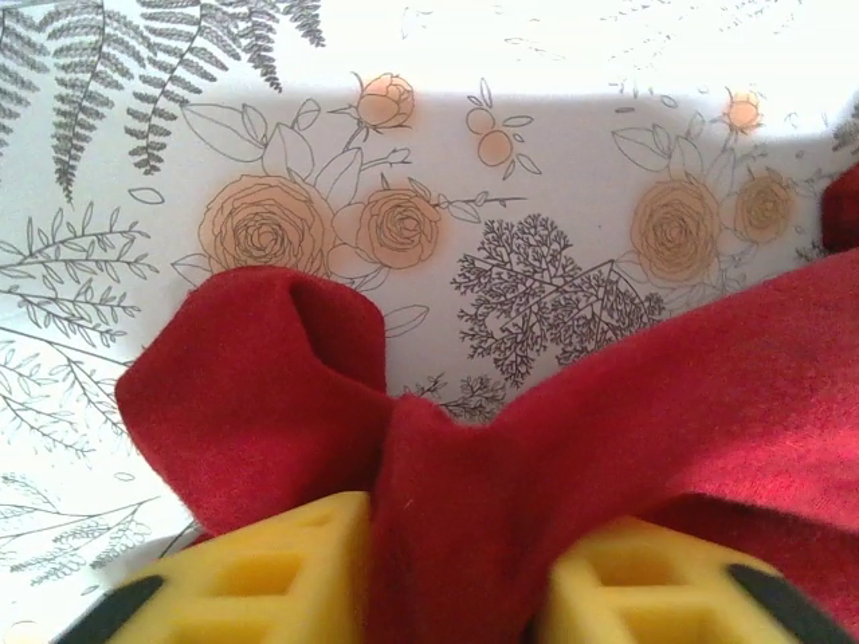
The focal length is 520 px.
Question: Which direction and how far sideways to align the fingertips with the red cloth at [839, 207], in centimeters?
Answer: I'd say 16.1 centimeters to the right.

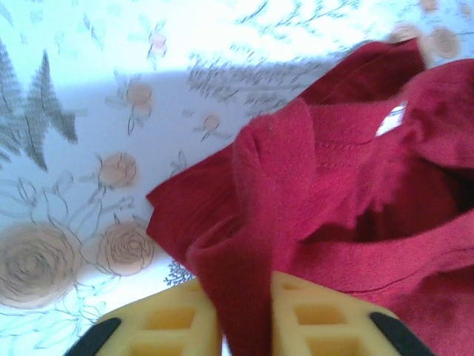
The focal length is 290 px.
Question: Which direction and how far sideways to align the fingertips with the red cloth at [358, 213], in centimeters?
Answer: I'd say 6.6 centimeters to the right.

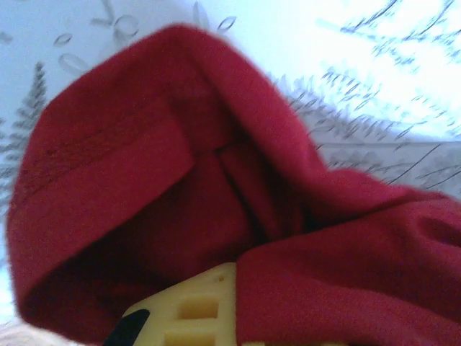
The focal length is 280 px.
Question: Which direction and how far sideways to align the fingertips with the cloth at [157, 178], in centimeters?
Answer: I'd say 2.6 centimeters to the left.

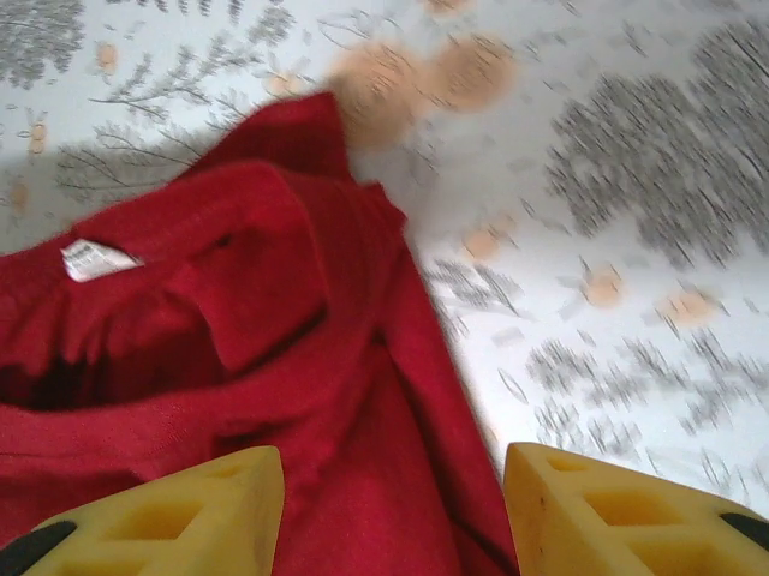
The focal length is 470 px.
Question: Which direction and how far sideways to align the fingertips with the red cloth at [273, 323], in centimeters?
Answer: I'd say 4.0 centimeters to the left.

